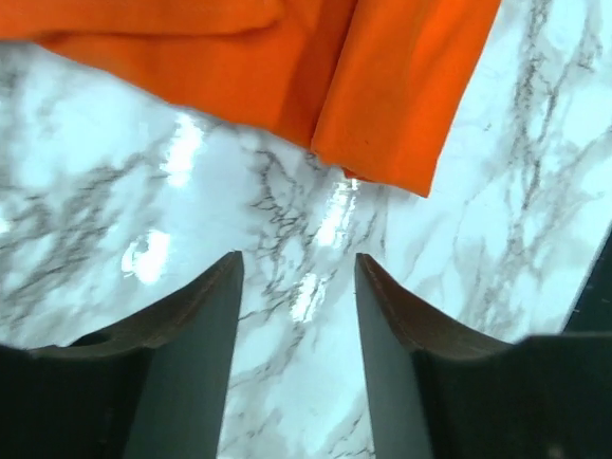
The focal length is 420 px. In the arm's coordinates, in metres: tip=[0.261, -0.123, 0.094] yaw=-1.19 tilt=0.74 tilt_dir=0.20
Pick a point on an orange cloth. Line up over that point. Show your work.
Orange cloth: pixel (267, 68)
Where the gripper would land: (282, 224)
Gap right in the picture ≈ -0.007 m
Gap up in the picture ≈ 0.080 m
Picture right, in the arm's axes = (cos(yaw), sin(yaw)) = (cos(-1.19), sin(-1.19)) = (0.372, -0.928)
Picture up, in the arm's axes = (-sin(yaw), cos(yaw)) = (0.928, 0.372)
Move = gap right × picture right + gap up × picture up = -0.007 × (0.372, -0.928) + 0.080 × (0.928, 0.372) = (0.072, 0.036) m
Goal = tip + move = (0.261, -0.123) + (0.072, 0.036) = (0.333, -0.087) m
Length of the move = √(0.072² + 0.036²) = 0.080 m
Lined up before the move (within 0.02 m)? 0.080 ≥ 0.02, so no
